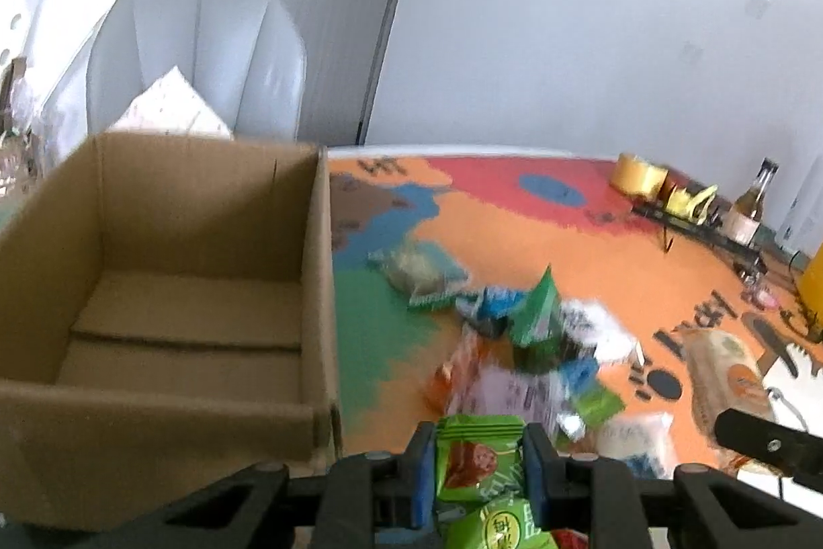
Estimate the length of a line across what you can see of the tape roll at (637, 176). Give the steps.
Real size ≈ 7.6 cm
Opposite edges: (613, 168), (659, 189)
Size in pixels = √((659 - 613)² + (189 - 168)²) = 51 px
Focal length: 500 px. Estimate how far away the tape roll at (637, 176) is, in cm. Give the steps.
Distance = focal length · real size / size in pixels = 500 · 7.6 / 51 = 74.5 cm
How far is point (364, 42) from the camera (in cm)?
181.6
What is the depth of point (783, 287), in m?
0.632
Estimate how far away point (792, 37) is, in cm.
77.7
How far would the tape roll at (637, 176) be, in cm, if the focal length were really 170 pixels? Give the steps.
Distance = focal length · real size / size in pixels = 170 · 7.6 / 51 = 25.3 cm
